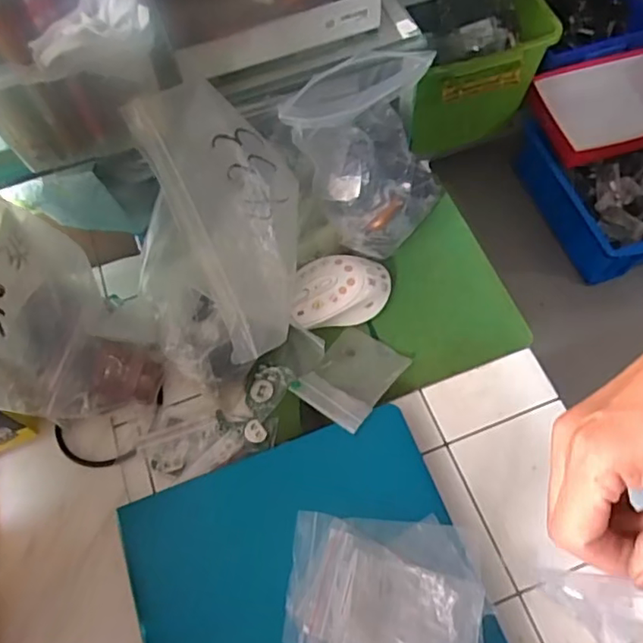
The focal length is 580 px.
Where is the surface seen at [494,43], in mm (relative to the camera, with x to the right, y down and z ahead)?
(375, -601, 1251)

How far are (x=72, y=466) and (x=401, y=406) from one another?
11.14 inches

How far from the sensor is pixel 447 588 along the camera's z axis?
0.384 metres

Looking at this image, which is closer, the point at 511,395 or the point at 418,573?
the point at 418,573

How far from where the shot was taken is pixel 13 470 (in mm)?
485

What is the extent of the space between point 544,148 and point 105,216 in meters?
1.174

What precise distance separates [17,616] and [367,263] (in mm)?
401

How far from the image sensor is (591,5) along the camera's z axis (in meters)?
1.427

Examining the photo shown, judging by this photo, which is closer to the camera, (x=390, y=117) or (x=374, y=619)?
(x=374, y=619)

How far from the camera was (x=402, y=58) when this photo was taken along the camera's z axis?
1.514 feet

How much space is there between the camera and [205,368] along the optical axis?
475mm

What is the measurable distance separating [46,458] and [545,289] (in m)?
1.165

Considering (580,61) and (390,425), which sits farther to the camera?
(580,61)

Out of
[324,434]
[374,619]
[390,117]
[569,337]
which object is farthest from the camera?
[569,337]

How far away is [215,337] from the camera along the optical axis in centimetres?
47.9

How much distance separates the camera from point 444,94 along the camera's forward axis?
1.209m

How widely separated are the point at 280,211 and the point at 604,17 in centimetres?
137.2

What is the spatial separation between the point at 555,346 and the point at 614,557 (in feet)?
3.687

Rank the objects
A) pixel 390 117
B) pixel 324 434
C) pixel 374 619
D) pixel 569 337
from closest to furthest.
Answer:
pixel 374 619 < pixel 324 434 < pixel 390 117 < pixel 569 337

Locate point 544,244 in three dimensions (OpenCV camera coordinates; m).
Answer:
(0.536, -0.185, 1.388)

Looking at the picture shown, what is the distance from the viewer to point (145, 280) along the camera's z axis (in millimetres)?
508

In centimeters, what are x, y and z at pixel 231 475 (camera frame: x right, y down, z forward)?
(-7.2, 12.3, 46.3)

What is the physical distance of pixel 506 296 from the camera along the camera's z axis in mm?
528
